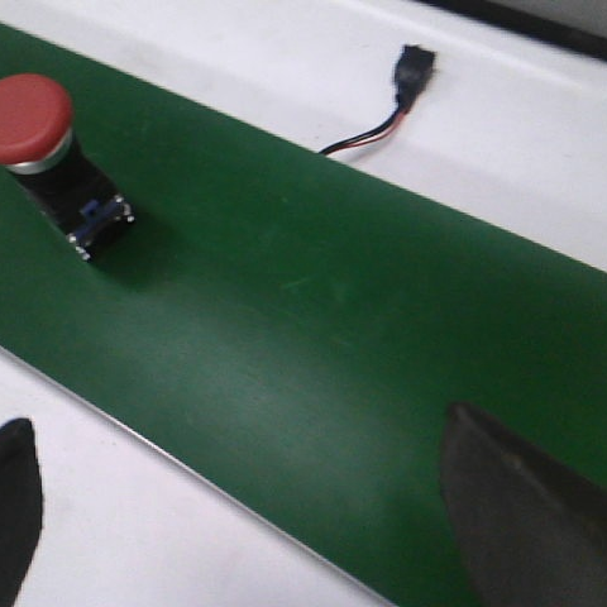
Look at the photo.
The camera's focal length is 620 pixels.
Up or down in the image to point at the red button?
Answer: up
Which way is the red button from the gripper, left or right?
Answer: left
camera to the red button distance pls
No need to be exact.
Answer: 8 inches
